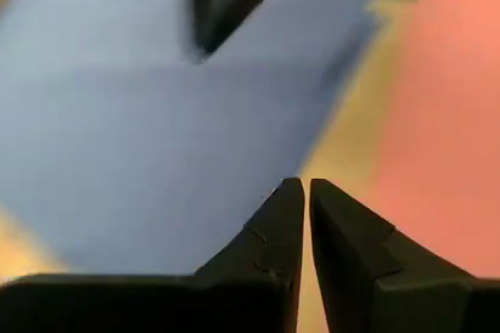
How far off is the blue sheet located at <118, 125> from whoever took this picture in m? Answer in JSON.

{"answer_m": 0.275}

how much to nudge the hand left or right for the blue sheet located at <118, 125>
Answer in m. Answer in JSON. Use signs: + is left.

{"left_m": 0.113}

